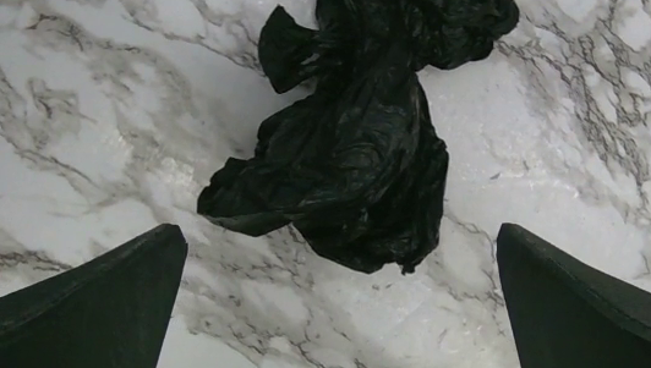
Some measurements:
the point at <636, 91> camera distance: 297 millimeters
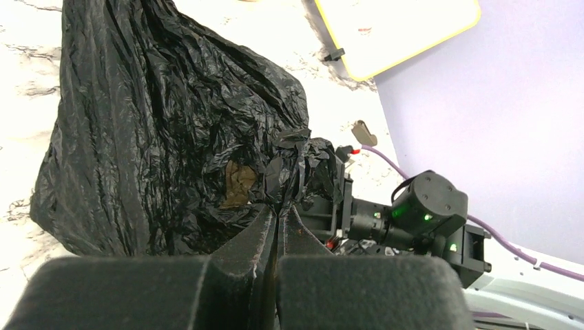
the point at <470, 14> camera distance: 570 millimeters
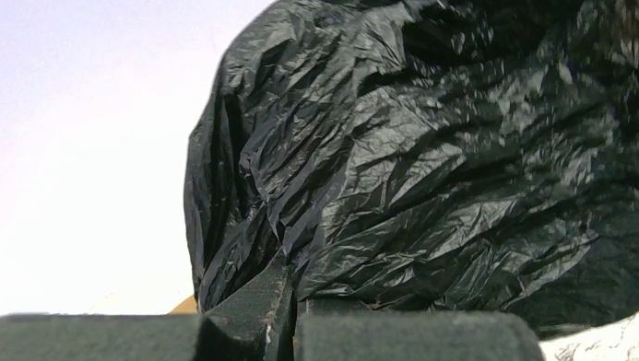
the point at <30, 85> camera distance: 521 millimeters
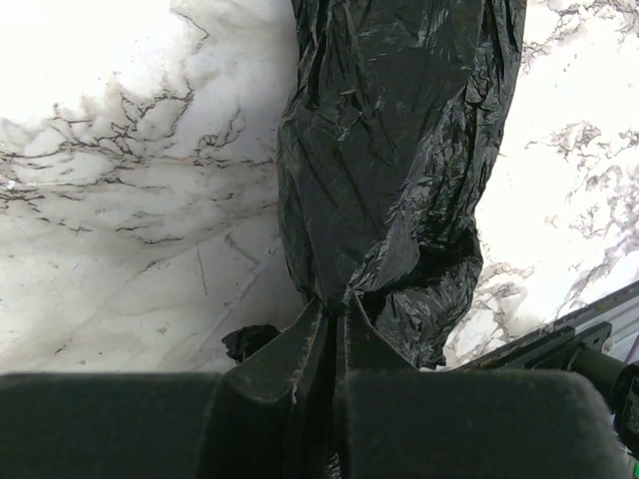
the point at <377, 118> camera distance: 149 millimeters
